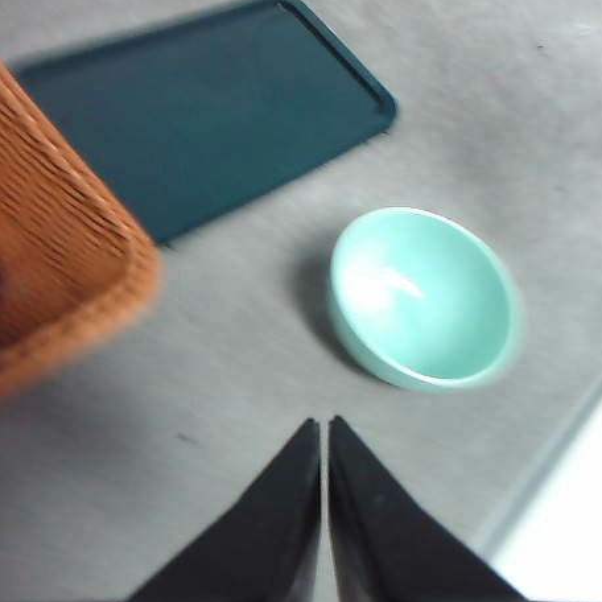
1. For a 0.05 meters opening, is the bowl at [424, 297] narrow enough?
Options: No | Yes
No
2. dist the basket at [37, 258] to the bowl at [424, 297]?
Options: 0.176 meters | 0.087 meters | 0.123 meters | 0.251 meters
0.251 meters
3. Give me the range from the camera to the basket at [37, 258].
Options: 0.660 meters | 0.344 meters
0.344 meters
